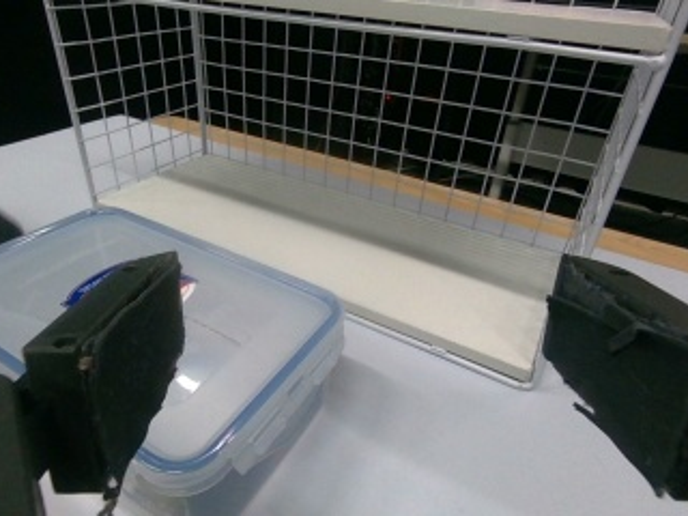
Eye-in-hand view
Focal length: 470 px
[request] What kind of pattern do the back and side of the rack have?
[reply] They have a grid of thin crossing wires.
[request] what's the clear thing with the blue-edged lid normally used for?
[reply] Storing food
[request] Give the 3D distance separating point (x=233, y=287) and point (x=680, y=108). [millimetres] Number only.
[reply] 2101
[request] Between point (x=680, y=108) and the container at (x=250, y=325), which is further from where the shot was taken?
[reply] point (x=680, y=108)
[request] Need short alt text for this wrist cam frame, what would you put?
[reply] Gripper near plastic container and wire rack
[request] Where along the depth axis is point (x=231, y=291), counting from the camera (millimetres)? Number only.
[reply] 242
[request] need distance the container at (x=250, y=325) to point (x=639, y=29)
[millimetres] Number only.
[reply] 207
